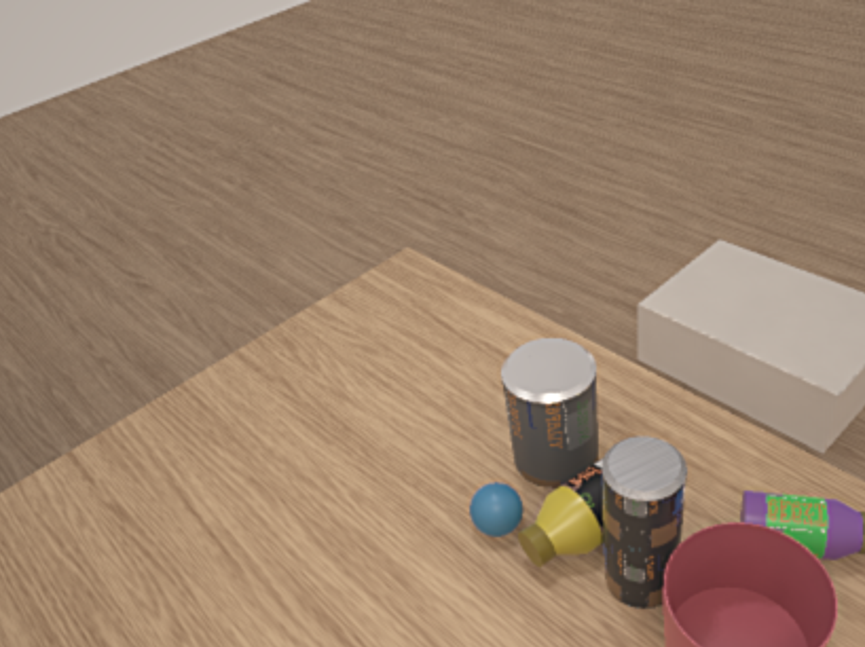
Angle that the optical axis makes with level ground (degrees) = 38 degrees
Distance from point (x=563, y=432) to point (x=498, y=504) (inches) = 3.0 inches
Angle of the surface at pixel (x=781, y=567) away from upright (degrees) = 3 degrees
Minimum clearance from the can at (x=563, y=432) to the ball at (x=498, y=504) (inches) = 1.0 inches
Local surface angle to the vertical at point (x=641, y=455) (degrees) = 90 degrees
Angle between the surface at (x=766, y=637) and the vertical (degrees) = 90 degrees
